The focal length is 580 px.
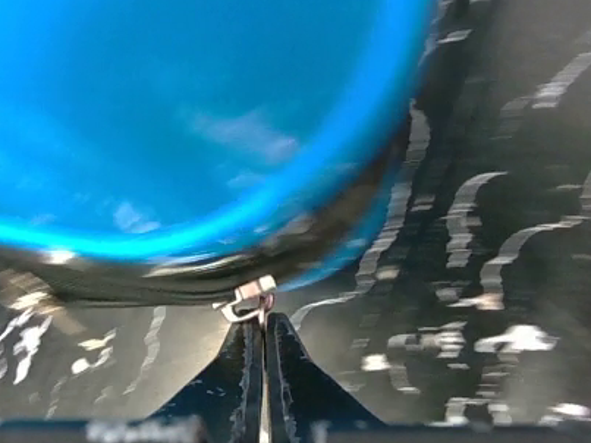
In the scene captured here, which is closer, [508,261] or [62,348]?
[508,261]

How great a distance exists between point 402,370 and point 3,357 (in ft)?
0.628

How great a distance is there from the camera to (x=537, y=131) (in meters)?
0.228

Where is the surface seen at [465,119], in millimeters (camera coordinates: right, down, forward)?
(68, -41, 236)

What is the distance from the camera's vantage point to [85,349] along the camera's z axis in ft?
0.856

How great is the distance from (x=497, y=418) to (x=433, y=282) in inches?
2.19

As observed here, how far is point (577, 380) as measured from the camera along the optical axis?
20.8 cm

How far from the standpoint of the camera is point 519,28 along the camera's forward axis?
0.237 metres

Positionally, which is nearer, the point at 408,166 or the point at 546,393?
the point at 546,393

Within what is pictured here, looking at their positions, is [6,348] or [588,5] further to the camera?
[6,348]

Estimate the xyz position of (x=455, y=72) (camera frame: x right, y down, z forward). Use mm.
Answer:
(65, -61, 240)

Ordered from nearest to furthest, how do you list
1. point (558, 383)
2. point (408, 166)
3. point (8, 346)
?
1. point (558, 383)
2. point (408, 166)
3. point (8, 346)

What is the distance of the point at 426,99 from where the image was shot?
0.792 feet

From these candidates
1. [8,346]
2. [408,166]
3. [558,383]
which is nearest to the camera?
[558,383]

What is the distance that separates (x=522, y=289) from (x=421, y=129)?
0.245 feet

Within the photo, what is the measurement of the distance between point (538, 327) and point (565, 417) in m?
0.033

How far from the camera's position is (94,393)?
256mm

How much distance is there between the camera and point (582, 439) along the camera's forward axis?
0.034 meters

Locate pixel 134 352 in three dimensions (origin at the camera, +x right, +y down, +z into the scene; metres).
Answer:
(-0.073, 0.059, 0.254)

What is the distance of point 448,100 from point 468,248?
0.061 meters

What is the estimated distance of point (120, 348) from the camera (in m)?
0.256

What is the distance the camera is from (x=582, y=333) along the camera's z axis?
8.28 inches

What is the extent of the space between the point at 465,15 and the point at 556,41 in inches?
1.46
